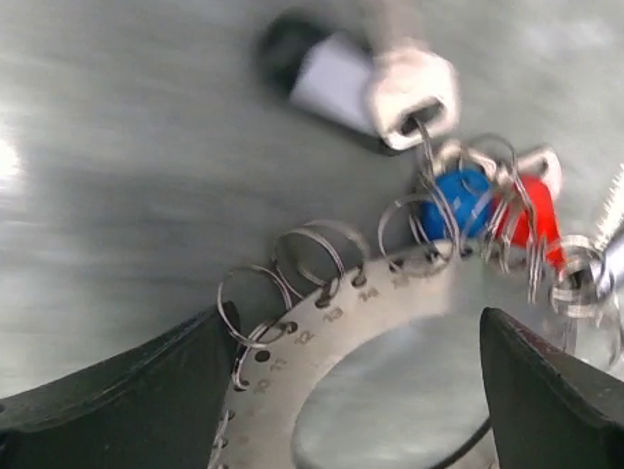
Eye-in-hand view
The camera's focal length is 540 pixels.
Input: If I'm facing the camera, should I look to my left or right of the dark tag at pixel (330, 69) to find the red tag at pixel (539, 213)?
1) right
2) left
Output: 2
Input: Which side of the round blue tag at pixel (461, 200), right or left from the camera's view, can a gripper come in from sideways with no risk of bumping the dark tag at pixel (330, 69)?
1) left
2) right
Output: 2
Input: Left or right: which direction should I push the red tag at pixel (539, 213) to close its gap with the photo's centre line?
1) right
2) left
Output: 2
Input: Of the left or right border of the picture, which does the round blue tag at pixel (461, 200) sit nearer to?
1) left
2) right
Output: 2
